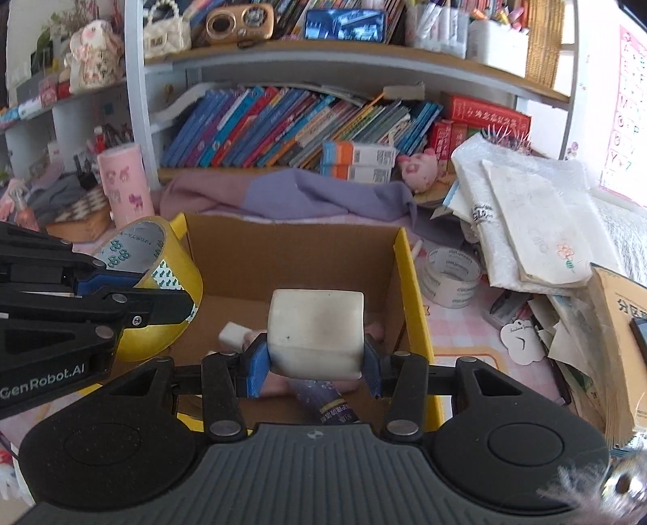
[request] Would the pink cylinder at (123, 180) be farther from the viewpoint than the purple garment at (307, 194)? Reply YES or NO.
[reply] NO.
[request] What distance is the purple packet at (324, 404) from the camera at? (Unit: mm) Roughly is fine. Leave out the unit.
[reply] 222
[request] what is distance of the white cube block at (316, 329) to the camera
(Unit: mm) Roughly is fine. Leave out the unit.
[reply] 139
